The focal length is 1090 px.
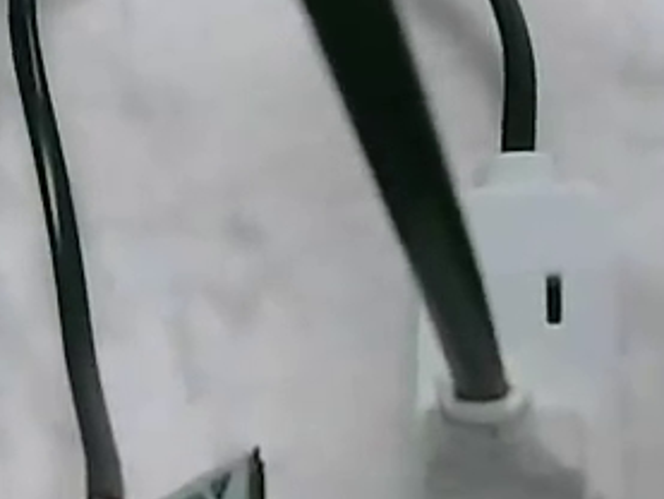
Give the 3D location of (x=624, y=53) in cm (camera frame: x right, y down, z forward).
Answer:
(4.4, -2.9, 16.5)

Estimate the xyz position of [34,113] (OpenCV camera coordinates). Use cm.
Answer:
(-4.9, -2.2, 17.9)

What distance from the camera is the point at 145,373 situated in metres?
0.168

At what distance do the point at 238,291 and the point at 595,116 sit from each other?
0.196 ft

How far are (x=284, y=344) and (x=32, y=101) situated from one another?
0.059 meters

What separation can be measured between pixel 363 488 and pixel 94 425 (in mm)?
42

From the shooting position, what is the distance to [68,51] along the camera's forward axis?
7.33 inches

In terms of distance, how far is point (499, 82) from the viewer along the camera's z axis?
0.551 ft

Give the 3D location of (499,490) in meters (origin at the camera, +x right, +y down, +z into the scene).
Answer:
(0.022, 0.031, 0.142)

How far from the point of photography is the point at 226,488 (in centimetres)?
12.6

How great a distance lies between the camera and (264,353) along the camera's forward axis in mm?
165

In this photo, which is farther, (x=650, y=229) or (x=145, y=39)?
(x=145, y=39)

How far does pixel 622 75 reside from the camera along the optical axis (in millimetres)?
164

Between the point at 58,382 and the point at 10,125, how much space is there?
0.151 ft

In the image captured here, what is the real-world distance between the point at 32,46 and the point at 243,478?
92 mm

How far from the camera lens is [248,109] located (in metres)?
0.176

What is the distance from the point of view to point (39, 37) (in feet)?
0.610

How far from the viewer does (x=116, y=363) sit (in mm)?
169

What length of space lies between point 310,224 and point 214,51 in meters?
0.035
